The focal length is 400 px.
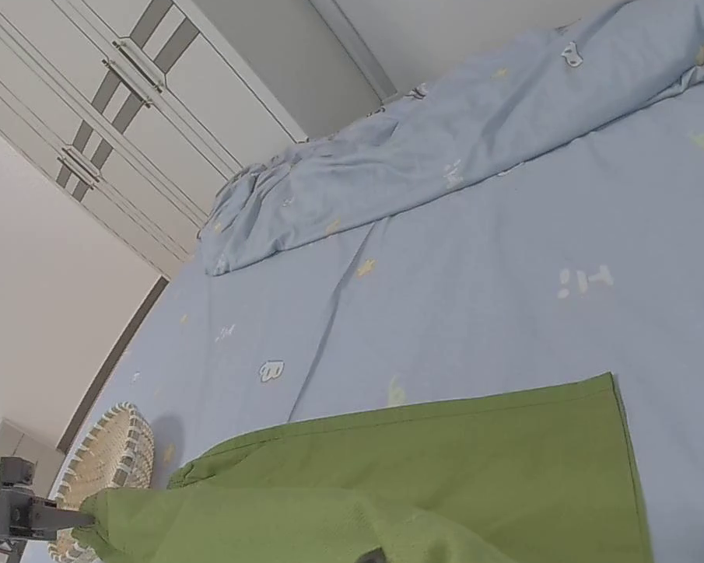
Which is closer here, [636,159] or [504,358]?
[504,358]

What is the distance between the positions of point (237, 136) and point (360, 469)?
1.333 m

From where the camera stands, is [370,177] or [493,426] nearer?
[493,426]

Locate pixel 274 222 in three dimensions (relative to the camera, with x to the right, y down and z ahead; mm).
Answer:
(-164, -124, 857)

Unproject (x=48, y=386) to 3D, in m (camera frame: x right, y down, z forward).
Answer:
(-2.593, 0.775, 2.934)

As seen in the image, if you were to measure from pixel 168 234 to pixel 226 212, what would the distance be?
112.3 centimetres

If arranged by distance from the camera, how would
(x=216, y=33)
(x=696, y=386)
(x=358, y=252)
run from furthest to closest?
(x=216, y=33), (x=358, y=252), (x=696, y=386)

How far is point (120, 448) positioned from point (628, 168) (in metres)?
0.901

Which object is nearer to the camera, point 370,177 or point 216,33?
point 370,177

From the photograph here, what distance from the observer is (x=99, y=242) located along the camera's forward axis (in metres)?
3.335

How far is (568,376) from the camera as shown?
267 millimetres

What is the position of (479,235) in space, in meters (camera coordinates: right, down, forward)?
(0.146, -0.056, 0.455)

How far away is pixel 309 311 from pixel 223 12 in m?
1.067

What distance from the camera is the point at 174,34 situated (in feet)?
3.732

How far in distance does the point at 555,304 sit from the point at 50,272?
12.687ft

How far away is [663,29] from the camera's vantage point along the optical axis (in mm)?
401

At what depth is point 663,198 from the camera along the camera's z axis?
12.58 inches

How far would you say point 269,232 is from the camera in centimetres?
85.1

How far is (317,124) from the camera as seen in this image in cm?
133.0

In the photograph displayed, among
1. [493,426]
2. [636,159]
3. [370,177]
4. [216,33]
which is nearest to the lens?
[493,426]

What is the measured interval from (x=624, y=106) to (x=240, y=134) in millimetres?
1225

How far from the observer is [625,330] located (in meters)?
0.261

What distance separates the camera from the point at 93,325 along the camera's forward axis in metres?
3.280
